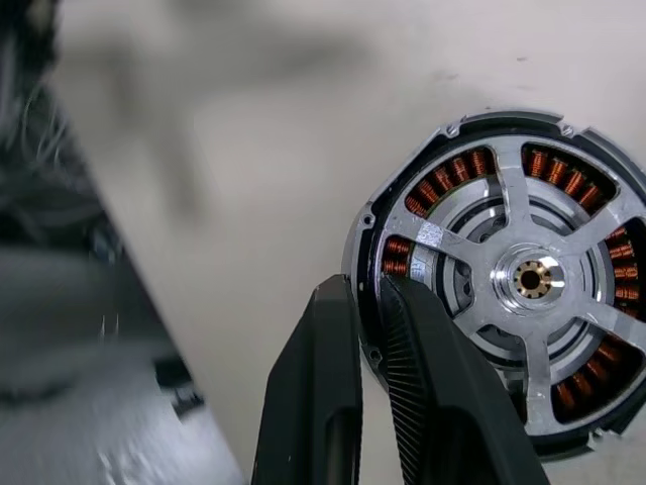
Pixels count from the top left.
Question: So how far away from us is the motor housing at <504, 277> in this picture? Use mm. A rough figure will do. Return JSON.
Answer: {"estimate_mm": 93}

Question: So how far away from us is the spot at pixel <604, 213> in this picture? Use mm. A rough figure will do. Return JSON.
Answer: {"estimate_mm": 96}

Question: So how far away from us is the spot at pixel <268, 20> in this picture? Use mm. A rough figure will do. Return JSON.
Answer: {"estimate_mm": 177}

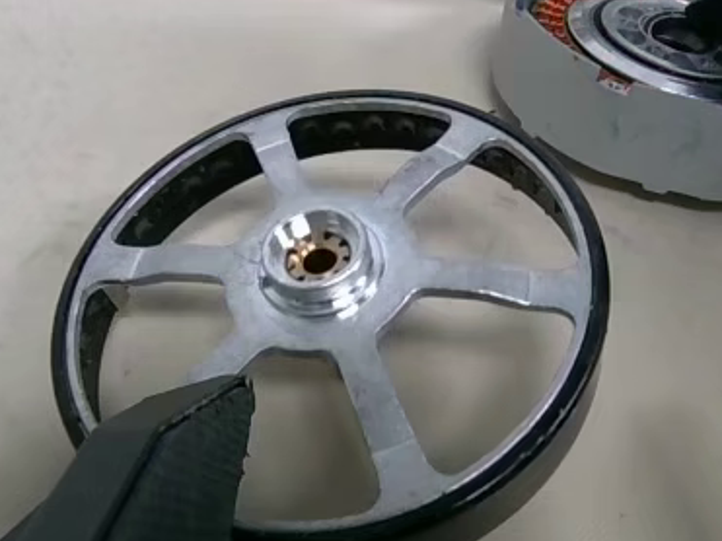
Question: So how far away from us is the spot at pixel <259, 26> in this picture? Use mm. A rough figure will do. Return JSON.
Answer: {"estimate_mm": 223}

Question: So how far away from us is the spoked rotor at <335, 314> in this picture? Use mm. A rough figure will do. Return JSON.
Answer: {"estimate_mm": 114}

Question: So how far away from us is the spot at pixel <203, 518> in this picture? Use mm. A rough figure will do. Return JSON.
Answer: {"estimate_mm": 82}

